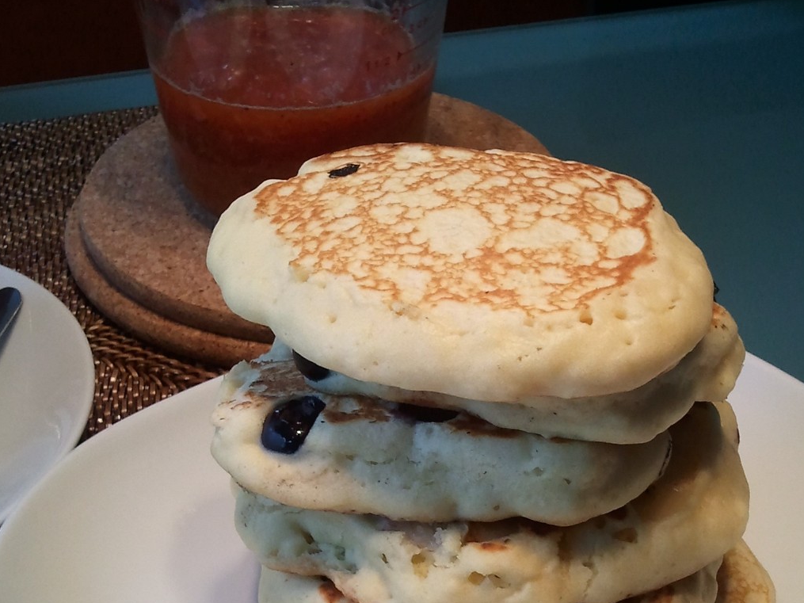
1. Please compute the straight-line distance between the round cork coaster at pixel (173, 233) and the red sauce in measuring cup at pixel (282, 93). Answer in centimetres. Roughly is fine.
~7 cm
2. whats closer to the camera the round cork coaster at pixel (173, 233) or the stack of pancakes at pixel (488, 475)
the stack of pancakes
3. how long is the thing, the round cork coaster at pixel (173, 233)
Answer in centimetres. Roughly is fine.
~17 cm
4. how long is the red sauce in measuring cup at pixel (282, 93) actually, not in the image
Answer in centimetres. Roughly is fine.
~10 cm
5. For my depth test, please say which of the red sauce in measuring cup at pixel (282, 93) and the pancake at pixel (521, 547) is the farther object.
the red sauce in measuring cup
